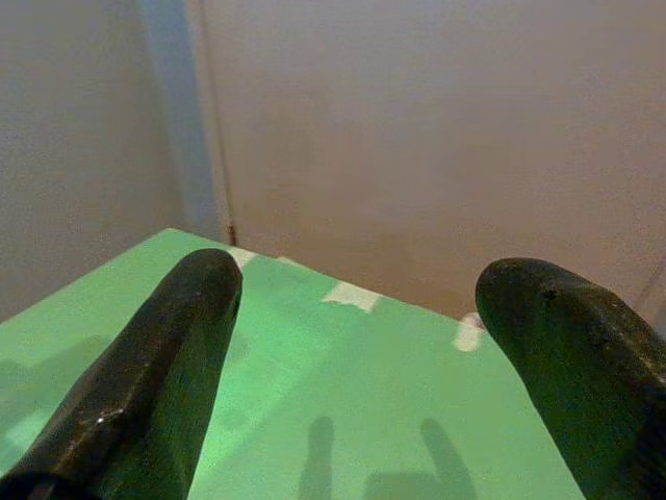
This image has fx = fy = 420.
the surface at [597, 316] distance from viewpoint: 69 mm
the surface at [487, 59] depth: 615 mm
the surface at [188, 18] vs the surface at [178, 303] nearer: the surface at [178, 303]
